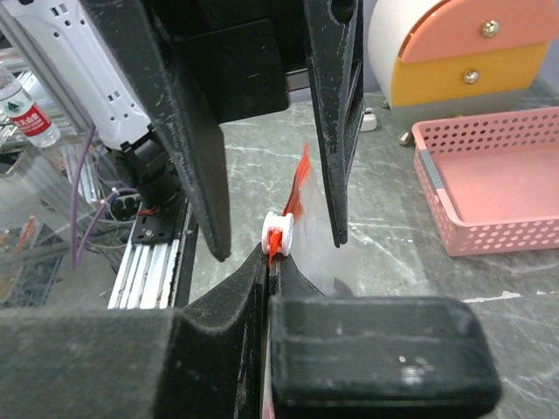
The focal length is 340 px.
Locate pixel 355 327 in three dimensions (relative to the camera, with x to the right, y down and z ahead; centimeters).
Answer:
(0.7, 1.2, 3.5)

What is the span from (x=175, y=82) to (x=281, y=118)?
0.635 meters

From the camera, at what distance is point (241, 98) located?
6.12 inches

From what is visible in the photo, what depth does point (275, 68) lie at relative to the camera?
0.145 metres

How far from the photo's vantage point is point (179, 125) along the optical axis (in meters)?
0.124

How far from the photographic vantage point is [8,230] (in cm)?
68.9

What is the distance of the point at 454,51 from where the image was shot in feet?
1.562

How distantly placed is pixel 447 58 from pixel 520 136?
0.627 ft

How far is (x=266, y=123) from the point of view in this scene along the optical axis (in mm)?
732

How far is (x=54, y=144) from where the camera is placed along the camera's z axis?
789 millimetres

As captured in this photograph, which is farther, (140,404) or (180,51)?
(180,51)

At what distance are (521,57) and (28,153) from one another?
96.4 cm

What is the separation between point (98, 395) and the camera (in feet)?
0.100

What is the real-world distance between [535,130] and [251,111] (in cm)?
57.1

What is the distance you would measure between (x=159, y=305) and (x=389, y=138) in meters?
0.489

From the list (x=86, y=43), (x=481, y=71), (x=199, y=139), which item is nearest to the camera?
(x=199, y=139)

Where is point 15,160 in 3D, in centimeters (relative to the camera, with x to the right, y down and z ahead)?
(-60.1, -10.4, 75.4)

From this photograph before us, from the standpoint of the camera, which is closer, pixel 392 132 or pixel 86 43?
pixel 86 43

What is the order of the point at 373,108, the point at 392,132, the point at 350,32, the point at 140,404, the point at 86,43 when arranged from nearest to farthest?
1. the point at 140,404
2. the point at 350,32
3. the point at 86,43
4. the point at 392,132
5. the point at 373,108

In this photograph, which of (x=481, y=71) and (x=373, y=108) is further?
(x=373, y=108)

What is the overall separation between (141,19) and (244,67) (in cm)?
4.6

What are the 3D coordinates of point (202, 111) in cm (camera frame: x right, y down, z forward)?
(-3.5, -4.0, 14.4)

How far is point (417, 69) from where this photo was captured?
0.499 m
